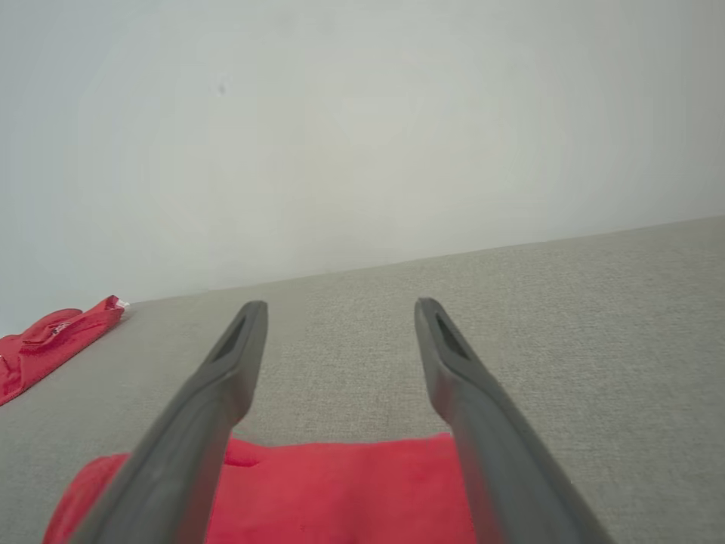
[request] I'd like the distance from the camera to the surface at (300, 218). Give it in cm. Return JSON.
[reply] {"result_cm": 59.3}
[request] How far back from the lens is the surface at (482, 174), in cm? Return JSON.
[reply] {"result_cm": 50.7}
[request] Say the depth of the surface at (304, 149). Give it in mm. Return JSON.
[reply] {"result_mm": 537}
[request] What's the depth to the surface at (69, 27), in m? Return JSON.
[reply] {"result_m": 0.520}
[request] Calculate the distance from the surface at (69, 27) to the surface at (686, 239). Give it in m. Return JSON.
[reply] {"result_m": 0.826}
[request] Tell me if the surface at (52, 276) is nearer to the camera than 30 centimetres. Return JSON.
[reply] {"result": false}
